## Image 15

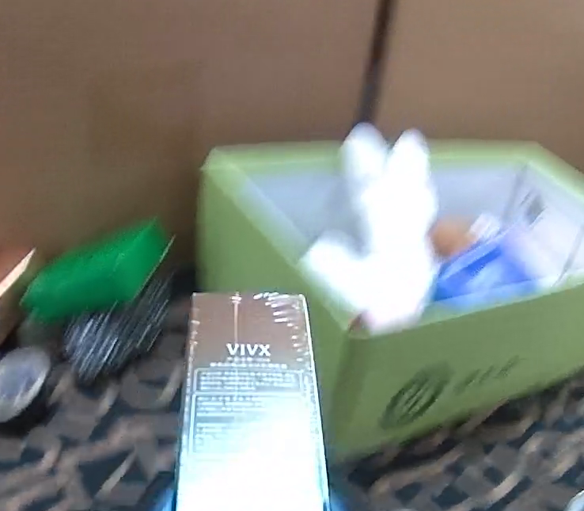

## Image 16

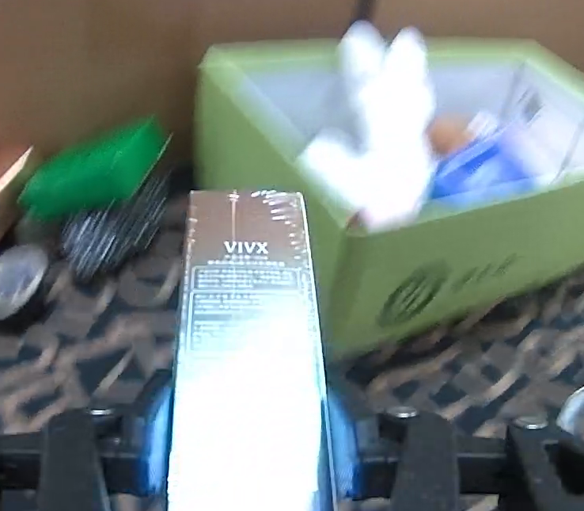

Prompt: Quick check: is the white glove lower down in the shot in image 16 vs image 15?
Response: no

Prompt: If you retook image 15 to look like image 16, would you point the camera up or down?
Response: down

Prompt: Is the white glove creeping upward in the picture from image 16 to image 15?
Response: no

